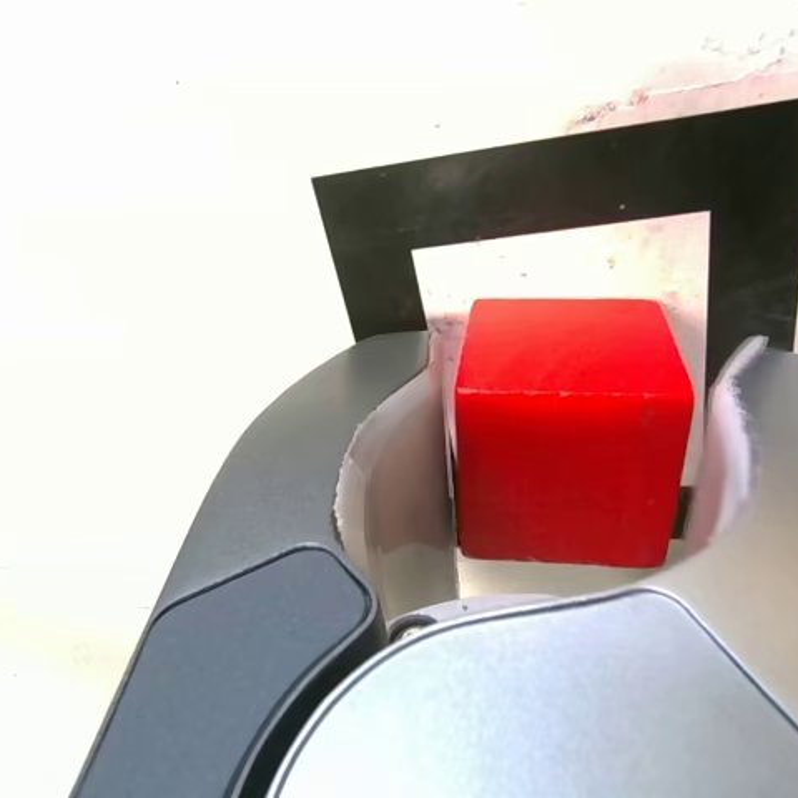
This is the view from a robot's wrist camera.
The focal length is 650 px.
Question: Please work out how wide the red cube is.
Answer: Best guess: 1.5 in.

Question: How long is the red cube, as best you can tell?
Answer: Somewhere around 2.2 in.

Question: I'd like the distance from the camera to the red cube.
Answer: 4.2 in from the camera.

